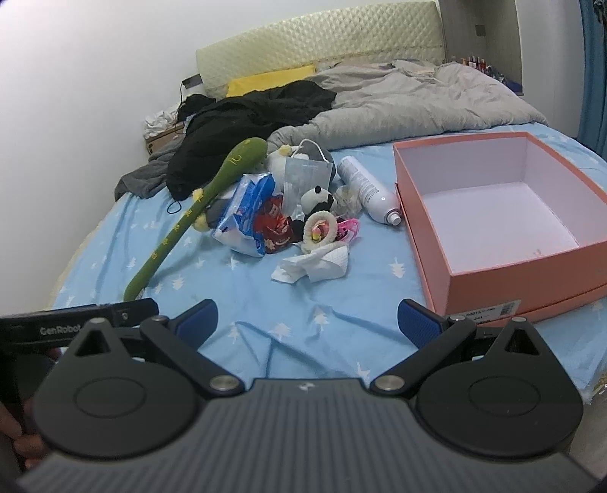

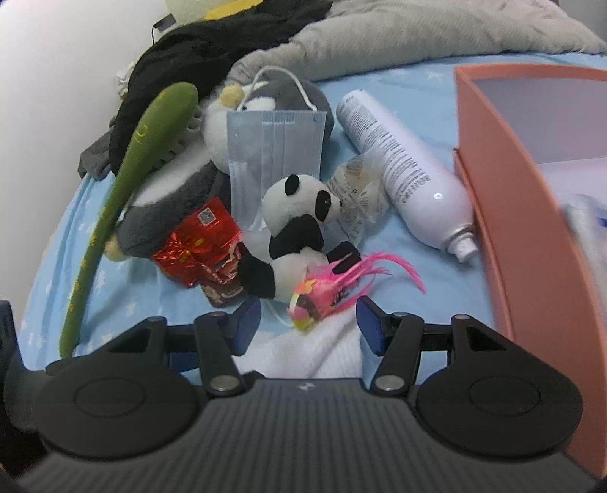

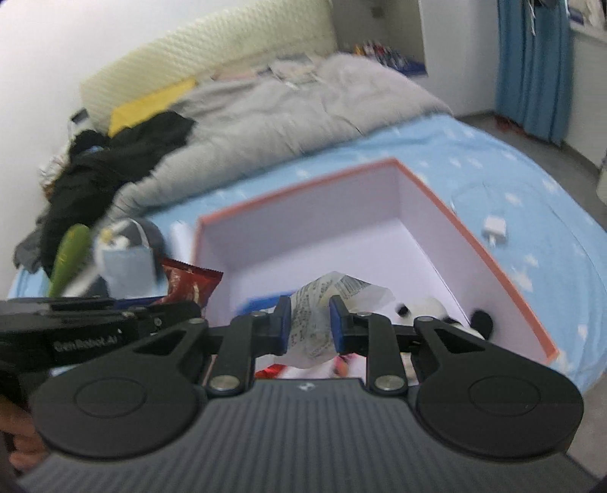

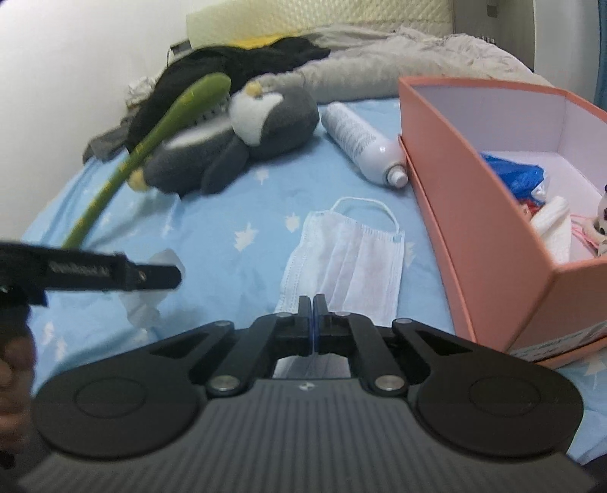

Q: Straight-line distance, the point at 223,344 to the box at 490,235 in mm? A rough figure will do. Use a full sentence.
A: The distance separating the point at 223,344 and the box at 490,235 is roughly 131 mm.
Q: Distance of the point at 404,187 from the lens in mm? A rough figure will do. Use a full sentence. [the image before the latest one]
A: The point at 404,187 appears at a camera distance of 389 mm.
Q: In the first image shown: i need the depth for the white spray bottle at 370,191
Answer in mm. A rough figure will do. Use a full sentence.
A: The estimated depth of the white spray bottle at 370,191 from the camera is 498 mm.
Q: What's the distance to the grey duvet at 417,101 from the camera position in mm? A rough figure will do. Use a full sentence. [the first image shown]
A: The z-distance from the camera to the grey duvet at 417,101 is 717 mm.
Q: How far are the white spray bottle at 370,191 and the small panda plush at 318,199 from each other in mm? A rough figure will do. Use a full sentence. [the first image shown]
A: As the crow flies, the white spray bottle at 370,191 to the small panda plush at 318,199 is 98 mm.
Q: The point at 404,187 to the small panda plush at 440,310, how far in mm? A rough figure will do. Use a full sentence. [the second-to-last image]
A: The vector from the point at 404,187 to the small panda plush at 440,310 has a length of 196 mm.
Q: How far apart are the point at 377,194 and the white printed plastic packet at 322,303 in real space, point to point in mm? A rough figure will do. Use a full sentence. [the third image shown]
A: The real-world distance between the point at 377,194 and the white printed plastic packet at 322,303 is approximately 309 mm.
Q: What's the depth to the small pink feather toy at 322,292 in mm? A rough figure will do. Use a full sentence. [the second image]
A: In camera coordinates, the small pink feather toy at 322,292 has a depth of 190 mm.
